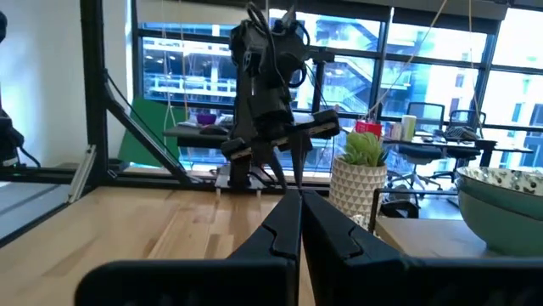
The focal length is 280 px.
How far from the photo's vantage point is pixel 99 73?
639mm

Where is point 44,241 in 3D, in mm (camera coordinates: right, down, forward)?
(-385, 146, 449)

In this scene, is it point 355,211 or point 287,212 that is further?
point 355,211

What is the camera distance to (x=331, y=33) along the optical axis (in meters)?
3.44

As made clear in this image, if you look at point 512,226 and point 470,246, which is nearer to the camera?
point 512,226

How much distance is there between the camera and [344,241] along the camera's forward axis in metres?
0.06

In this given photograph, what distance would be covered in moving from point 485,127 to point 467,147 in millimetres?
1241

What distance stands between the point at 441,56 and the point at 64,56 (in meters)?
4.31

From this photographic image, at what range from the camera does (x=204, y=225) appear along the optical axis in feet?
1.80

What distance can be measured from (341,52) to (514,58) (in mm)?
2206

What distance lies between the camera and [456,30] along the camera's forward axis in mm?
3427

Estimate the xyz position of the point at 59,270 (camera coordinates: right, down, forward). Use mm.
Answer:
(-308, 166, 385)

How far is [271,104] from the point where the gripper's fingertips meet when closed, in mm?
284

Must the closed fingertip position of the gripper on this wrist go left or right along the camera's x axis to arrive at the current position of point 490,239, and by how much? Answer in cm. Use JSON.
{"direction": "right", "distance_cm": 17.5}

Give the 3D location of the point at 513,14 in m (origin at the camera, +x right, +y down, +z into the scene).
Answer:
(2.957, -1.728, 3.398)

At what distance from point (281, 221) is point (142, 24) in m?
3.71

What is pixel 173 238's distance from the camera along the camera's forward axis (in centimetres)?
49.3

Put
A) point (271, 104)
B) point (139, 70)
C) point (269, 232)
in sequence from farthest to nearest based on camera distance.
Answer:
point (139, 70) → point (271, 104) → point (269, 232)

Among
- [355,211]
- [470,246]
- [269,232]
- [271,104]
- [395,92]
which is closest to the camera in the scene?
[269,232]

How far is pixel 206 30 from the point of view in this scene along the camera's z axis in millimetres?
3135

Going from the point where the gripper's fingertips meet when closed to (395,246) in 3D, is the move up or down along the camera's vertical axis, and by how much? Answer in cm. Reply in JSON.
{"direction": "down", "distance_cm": 6.8}

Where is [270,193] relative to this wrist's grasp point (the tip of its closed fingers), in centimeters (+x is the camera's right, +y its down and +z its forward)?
(-2.8, 9.0, 63.8)

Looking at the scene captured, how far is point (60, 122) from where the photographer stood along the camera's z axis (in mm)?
2774

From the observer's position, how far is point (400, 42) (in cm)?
346.5

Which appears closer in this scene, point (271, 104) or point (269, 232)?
point (269, 232)

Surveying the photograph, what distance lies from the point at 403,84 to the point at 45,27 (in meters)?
3.92

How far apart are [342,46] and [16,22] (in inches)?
127.90
